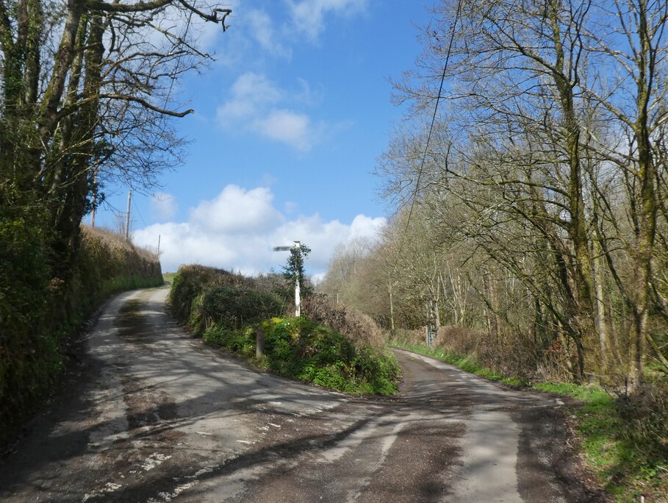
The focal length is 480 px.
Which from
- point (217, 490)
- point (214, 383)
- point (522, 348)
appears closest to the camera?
point (217, 490)

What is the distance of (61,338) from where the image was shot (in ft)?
42.2

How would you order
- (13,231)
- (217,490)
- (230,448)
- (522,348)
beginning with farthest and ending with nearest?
(522,348), (13,231), (230,448), (217,490)

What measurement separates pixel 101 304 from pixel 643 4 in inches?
986

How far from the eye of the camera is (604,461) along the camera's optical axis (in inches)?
226

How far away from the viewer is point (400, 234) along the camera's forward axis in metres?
32.2

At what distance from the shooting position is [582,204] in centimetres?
1280

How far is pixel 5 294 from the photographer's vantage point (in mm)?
7025

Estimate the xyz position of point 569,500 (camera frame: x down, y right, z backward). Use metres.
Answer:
(2.57, 2.44, -4.92)

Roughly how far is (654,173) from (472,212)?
22.9 feet

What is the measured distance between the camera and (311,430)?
7630 mm

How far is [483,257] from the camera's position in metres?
22.0

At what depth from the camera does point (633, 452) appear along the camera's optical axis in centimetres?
543

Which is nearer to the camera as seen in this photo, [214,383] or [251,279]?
[214,383]

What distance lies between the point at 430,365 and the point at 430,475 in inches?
776

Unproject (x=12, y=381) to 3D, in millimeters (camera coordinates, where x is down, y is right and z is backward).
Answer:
(1814, -4494, -6706)

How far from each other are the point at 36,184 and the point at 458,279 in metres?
28.5

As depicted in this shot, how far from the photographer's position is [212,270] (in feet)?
75.1

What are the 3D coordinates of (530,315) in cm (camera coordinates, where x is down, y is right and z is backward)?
(266, 820, -2006)

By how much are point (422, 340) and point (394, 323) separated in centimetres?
543

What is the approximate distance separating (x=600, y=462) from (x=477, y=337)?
20.8 metres
